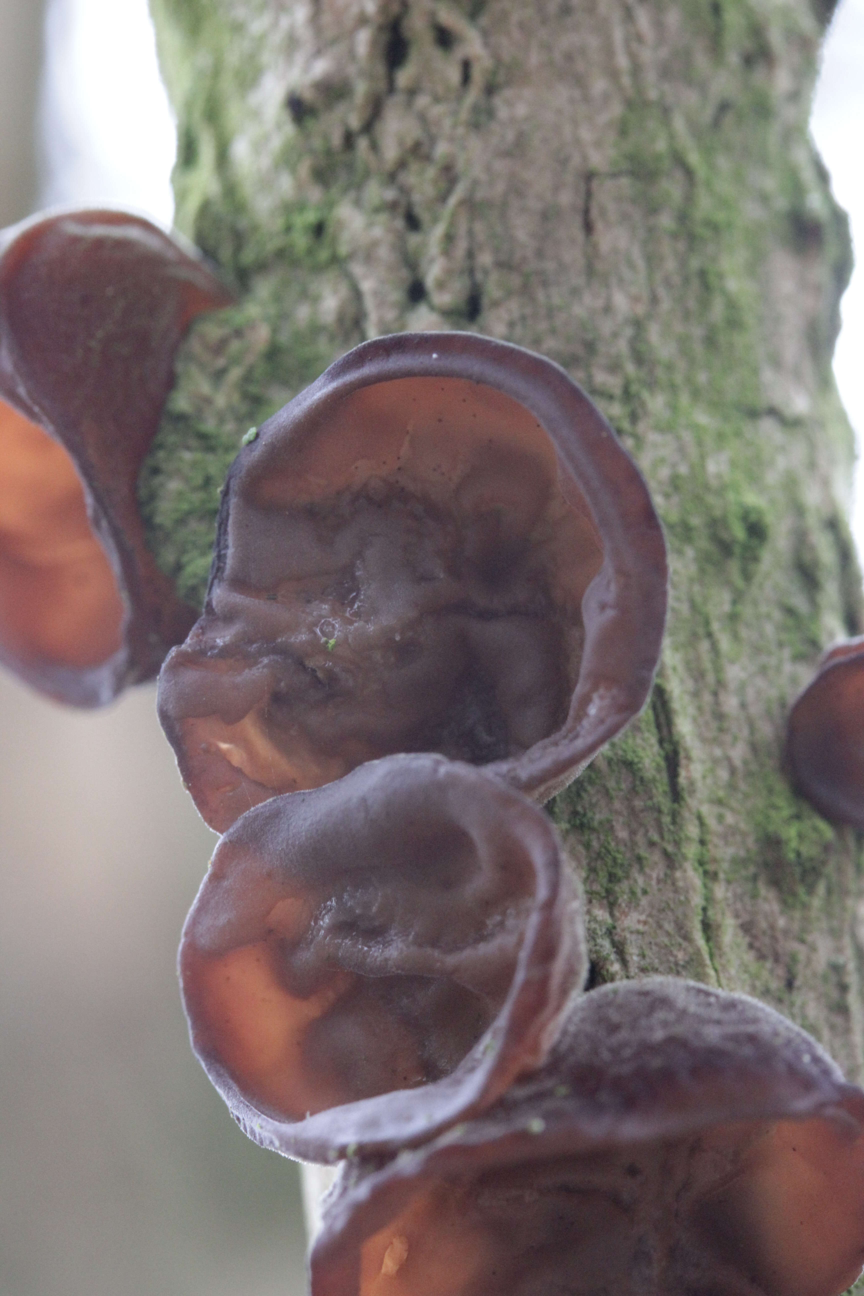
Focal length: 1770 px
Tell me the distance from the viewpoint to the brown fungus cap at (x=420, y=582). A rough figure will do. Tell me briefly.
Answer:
Close to 0.17 m.
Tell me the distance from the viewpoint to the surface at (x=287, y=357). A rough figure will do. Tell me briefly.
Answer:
Close to 0.21 m.
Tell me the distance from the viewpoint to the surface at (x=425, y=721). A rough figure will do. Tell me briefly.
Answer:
Close to 0.17 m.
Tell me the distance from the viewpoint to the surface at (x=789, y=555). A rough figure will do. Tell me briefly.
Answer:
Close to 0.21 m.
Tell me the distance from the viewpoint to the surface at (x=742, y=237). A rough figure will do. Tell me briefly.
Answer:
Close to 0.22 m.
